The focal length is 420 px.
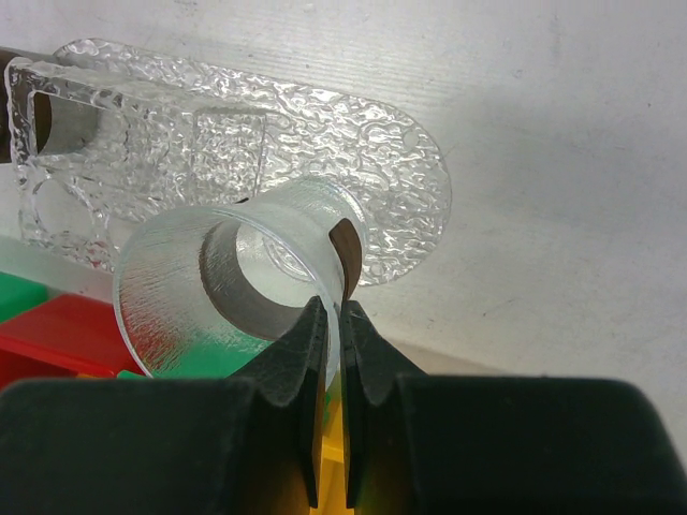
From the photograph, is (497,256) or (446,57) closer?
(446,57)

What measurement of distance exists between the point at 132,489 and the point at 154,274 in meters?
0.139

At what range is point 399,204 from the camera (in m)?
0.260

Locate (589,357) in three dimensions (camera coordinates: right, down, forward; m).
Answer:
(0.156, 0.064, 0.262)

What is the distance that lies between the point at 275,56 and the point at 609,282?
0.239 m

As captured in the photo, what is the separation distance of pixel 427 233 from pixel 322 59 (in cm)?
12.0

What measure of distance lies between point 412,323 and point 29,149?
0.240 metres

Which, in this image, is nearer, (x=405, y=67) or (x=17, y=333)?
(x=405, y=67)

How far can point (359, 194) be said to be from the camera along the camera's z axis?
0.263 meters

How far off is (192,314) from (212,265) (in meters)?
0.023

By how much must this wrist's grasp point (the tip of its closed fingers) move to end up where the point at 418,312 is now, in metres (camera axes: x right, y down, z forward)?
(0.054, 0.019, 0.130)

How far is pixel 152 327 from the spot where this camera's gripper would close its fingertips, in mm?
69

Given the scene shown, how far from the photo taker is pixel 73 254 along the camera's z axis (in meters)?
0.231

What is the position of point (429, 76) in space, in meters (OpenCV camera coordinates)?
(0.050, -0.100, 0.235)

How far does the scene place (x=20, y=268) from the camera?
1.139 ft

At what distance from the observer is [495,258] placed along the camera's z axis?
25.7 cm

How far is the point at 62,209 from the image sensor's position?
224 millimetres

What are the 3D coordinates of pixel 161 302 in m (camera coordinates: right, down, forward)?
(-0.069, 0.018, 0.162)

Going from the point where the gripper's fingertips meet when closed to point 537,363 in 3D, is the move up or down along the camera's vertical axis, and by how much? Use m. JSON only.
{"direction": "down", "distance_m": 0.050}

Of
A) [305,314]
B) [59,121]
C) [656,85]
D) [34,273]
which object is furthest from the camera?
[34,273]

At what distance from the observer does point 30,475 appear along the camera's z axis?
29mm

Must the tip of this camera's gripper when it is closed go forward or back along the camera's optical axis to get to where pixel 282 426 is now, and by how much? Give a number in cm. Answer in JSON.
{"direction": "back", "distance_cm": 10.3}

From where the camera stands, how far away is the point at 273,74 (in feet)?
0.833

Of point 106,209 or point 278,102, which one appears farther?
point 278,102

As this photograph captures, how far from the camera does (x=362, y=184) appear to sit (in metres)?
0.261

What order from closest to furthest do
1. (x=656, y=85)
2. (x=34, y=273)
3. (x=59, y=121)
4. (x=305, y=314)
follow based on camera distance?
(x=305, y=314) → (x=656, y=85) → (x=59, y=121) → (x=34, y=273)

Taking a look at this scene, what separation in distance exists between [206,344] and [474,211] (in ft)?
0.551
